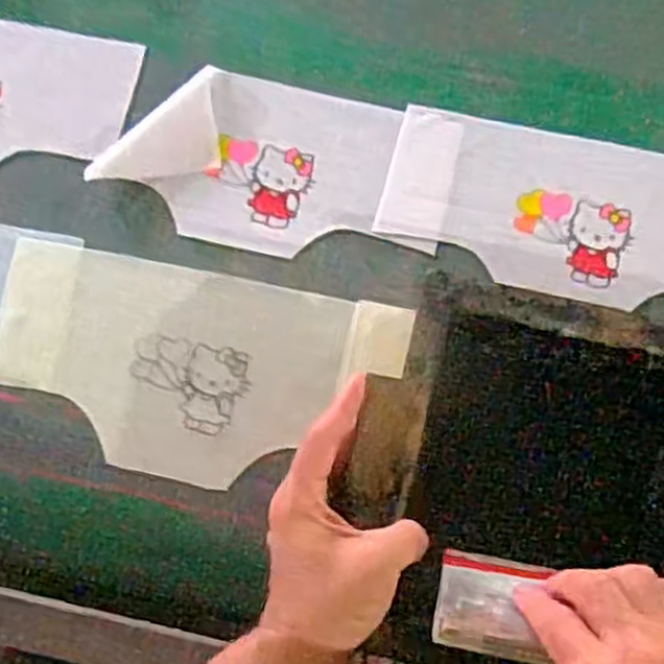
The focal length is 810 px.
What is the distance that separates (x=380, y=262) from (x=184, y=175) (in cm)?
16.5

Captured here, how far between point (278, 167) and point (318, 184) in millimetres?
35

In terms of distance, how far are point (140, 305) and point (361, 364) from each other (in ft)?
0.559

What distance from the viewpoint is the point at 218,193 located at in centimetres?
64.1

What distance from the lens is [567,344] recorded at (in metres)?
0.538

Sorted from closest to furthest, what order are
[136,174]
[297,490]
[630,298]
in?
1. [297,490]
2. [630,298]
3. [136,174]

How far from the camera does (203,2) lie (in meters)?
0.722

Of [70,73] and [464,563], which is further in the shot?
[70,73]

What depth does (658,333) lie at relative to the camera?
0.527 m

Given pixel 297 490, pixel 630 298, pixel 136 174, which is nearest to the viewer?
pixel 297 490

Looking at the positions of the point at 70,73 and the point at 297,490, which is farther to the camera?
the point at 70,73

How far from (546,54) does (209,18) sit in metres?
0.286

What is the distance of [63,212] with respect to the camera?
0.645m

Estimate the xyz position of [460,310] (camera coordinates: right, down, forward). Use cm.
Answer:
(8.4, -1.2, 53.9)

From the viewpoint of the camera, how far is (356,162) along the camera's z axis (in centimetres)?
63.7

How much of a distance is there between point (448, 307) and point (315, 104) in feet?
0.693

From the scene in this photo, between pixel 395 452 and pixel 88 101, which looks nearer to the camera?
pixel 395 452

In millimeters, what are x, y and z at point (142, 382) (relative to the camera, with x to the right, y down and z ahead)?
(-137, 39, 596)

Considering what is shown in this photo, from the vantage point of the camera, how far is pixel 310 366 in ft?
1.899

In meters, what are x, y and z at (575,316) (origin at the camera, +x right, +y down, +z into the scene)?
(0.160, -0.008, 0.538)

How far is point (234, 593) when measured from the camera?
557 millimetres

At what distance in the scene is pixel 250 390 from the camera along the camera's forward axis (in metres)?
0.583

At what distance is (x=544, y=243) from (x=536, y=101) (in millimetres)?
187
